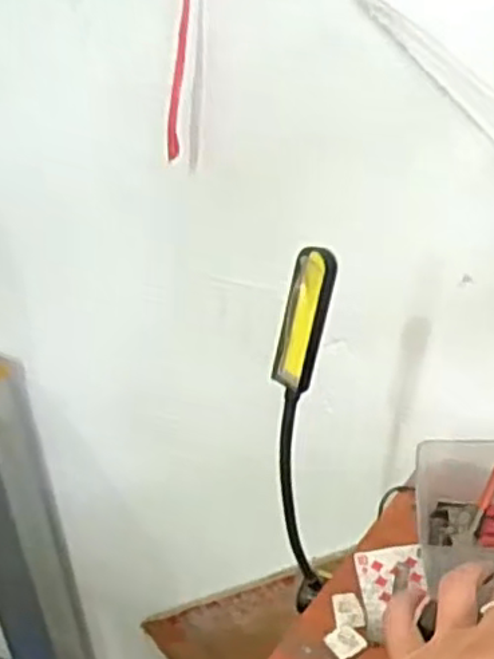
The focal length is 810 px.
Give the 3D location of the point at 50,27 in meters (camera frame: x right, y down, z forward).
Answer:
(-0.161, -0.249, 0.767)

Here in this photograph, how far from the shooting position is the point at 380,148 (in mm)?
623

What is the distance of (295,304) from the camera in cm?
45.9

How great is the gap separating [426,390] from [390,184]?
0.17 metres

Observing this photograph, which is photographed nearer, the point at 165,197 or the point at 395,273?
the point at 395,273

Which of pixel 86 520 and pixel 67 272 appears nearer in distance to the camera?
pixel 67 272

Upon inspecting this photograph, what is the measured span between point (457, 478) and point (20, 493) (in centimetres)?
58.9

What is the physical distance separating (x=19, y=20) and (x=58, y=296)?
0.27m

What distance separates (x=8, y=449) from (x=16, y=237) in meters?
0.24

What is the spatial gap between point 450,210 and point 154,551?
0.63 meters

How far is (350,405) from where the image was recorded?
732 mm

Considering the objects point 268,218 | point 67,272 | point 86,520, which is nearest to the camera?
point 268,218

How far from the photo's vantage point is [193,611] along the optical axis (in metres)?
0.95

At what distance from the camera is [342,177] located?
65.5cm

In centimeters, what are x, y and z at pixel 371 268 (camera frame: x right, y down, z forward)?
(10.4, -4.8, 67.0)

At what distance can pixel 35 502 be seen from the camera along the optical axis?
101.5cm

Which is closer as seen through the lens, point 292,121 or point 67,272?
point 292,121

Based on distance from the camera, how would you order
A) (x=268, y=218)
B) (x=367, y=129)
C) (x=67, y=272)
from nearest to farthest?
(x=367, y=129)
(x=268, y=218)
(x=67, y=272)

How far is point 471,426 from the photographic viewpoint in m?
0.67

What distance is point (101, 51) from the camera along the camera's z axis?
0.74m

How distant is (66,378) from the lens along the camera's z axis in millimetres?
958

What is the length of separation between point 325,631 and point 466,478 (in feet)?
0.56

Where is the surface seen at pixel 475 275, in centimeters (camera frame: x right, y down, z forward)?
(17.7, -4.1, 61.6)
